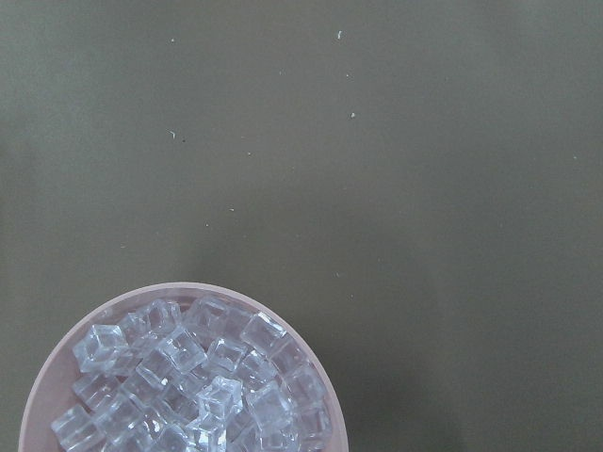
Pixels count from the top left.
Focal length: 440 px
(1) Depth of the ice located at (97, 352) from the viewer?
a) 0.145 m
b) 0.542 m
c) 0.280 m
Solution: c
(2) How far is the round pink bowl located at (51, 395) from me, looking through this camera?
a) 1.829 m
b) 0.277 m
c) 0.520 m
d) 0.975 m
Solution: b
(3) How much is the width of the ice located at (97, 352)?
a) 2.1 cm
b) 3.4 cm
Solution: b
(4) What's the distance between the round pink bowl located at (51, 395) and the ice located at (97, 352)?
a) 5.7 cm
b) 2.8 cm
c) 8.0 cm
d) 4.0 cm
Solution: d
